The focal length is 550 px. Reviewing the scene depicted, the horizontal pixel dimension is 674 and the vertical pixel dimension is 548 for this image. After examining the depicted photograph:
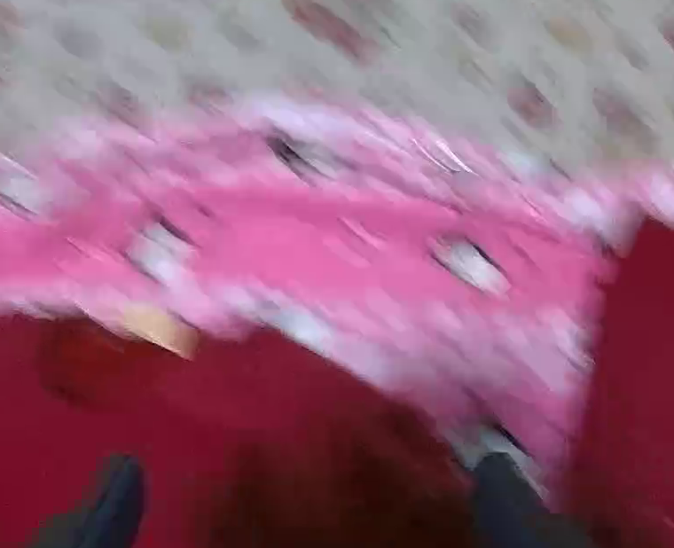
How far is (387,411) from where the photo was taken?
0.24 metres

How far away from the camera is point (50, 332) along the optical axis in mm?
280

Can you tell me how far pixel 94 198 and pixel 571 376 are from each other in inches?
11.75

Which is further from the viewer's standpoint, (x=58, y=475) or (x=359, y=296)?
(x=359, y=296)

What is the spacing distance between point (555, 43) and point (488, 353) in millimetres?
203

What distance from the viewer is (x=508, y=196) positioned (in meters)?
0.31

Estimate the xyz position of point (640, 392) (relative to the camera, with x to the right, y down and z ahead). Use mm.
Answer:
(157, 57, 246)

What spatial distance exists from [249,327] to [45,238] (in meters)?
0.16

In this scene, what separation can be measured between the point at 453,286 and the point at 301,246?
0.09 meters

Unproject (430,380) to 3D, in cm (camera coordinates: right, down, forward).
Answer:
(4.7, 5.3, 26.7)

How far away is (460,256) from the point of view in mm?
316

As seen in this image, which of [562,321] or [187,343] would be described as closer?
[187,343]

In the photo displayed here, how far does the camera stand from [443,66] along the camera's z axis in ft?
1.04

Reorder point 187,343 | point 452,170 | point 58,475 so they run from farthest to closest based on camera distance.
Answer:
1. point 452,170
2. point 187,343
3. point 58,475

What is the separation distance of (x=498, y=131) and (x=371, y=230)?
0.335 feet

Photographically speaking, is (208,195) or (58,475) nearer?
(58,475)

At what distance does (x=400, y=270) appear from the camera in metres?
0.31

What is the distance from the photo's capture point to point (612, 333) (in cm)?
27.4

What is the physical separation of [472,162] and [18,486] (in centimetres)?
28.5

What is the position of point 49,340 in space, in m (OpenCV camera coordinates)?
(-0.162, 0.035, 0.276)

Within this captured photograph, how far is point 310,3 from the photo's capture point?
31.0cm

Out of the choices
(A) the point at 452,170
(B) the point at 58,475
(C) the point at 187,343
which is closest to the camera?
(B) the point at 58,475

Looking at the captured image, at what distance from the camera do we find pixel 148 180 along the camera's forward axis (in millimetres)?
315
